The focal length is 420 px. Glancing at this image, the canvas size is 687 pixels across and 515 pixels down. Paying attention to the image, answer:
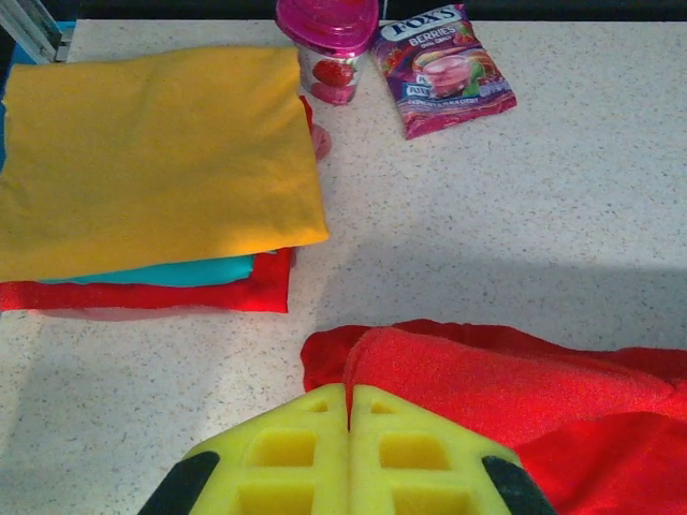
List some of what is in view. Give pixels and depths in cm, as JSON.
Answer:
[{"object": "folded yellow t-shirt", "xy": [150, 150], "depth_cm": 31.6}, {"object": "teal t-shirt", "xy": [161, 274], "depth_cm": 32.6}]

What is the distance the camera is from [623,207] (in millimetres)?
432

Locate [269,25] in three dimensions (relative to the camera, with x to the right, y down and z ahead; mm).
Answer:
(-89, -282, 505)

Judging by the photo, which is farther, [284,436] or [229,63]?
[229,63]

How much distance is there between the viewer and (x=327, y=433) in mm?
69

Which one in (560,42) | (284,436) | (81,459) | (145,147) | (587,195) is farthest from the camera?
(560,42)

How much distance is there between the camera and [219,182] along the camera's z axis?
1.024 ft

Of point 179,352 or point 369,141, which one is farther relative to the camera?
point 369,141

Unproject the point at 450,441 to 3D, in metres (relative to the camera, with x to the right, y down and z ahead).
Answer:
(0.017, 0.030, 0.067)

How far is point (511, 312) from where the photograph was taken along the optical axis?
15.49 inches

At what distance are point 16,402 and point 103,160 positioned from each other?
0.230 m

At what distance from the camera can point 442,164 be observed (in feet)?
1.457

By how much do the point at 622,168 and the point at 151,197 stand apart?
0.466 metres

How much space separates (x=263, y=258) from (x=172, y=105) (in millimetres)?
143

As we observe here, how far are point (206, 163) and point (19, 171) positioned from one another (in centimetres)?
14.1

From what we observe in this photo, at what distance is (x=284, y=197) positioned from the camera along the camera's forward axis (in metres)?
0.320

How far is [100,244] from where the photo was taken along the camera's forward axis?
11.20 inches

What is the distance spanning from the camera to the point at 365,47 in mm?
386
